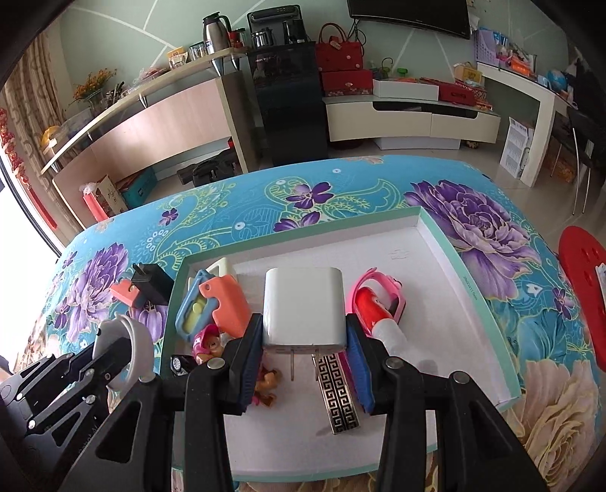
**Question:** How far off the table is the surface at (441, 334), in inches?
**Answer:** 0.0 inches.

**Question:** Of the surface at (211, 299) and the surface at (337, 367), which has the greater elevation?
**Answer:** The surface at (211, 299).

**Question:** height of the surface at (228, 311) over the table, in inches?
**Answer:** 1.5 inches.

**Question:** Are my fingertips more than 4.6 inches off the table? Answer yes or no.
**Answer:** No.

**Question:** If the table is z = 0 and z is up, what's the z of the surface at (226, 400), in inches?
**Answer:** 4.8 inches.

